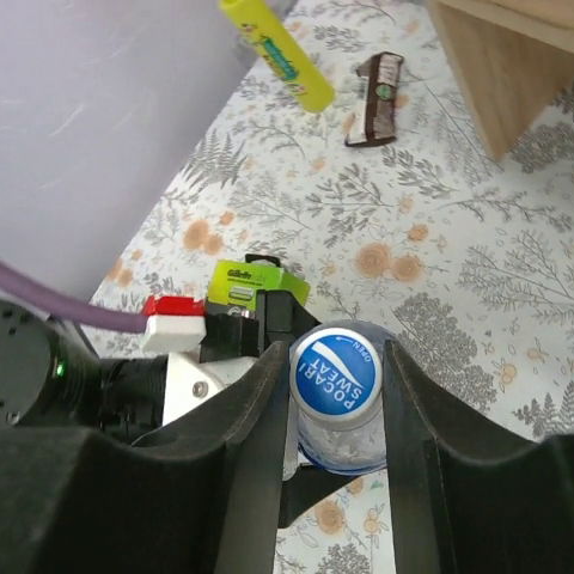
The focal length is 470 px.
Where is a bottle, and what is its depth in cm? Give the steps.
Pixel: (255, 20)
Edge pixels: (266, 60), (292, 38)
Size in the image = sqrt((292 - 266)^2 + (60 - 38)^2) = 34 px
Physical size: about 3.8 cm
Depth = focal length * physical size / size in the image = 470 * 3.8 / 34 = 52.5 cm
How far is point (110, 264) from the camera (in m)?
0.773
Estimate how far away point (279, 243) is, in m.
0.569
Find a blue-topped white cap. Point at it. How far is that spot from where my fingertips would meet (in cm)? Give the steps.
Where the fingertips would meet: pixel (338, 352), depth: about 14.9 cm
Blue-topped white cap: pixel (335, 376), depth: about 13.8 cm
Forward = object depth - fingertip depth = 13.8 - 14.9 = -1.1 cm
Right of the fingertips: about -0.1 cm
Down from the fingertips: about 0.5 cm
Total distance = sqrt(forward^2 + right^2 + down^2) = sqrt((-1.1)^2 + (-0.1)^2 + 0.5^2) = 1.2 cm
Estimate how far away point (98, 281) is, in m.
0.774
